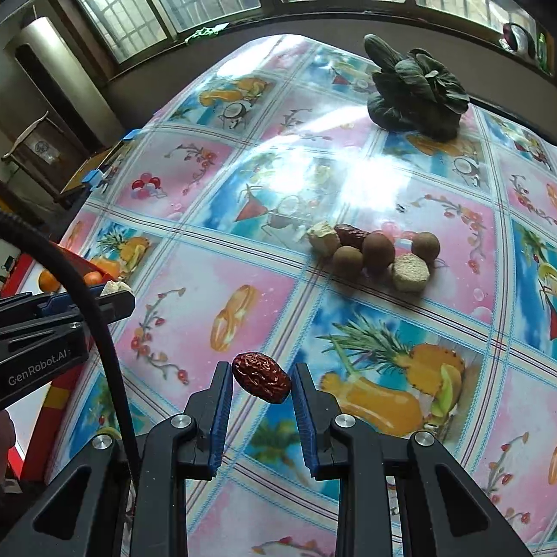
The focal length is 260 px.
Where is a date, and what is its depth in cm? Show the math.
Location: (258, 374)
Endpoints: (252, 394), (270, 357)
Size in the image = √((270 - 252)² + (394 - 357)²) = 41 px
Real size ≈ 1.9 cm
Distance from the camera = focal length × real size / size in the image = 260 × 1.9 / 41 = 12.0 cm
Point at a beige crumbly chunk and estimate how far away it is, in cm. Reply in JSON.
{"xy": [410, 271], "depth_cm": 15.4}
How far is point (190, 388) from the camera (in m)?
0.18
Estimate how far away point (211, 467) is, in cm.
6.2
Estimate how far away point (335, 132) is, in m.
0.26
